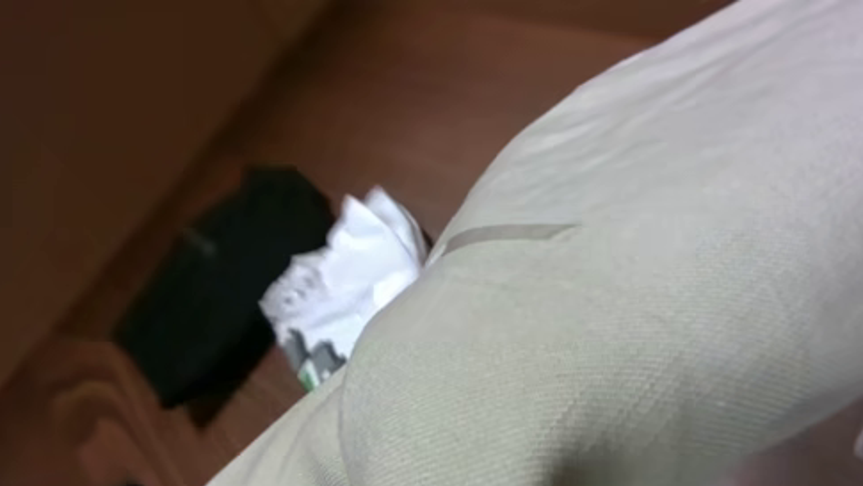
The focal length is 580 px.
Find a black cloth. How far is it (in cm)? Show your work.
Pixel: (193, 332)
Endpoints: (156, 391), (305, 178)
Span in the image = √((305 - 156)² + (391 - 178)²) = 260 px
Physical span ≈ 24.9 cm
Distance = focal length × physical span / span in the image = 580 × 24.9 / 260 = 55.5 cm
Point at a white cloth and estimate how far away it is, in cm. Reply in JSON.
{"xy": [486, 444], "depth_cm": 7.7}
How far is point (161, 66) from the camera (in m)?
0.69
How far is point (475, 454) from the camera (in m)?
0.08
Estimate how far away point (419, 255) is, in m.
0.48
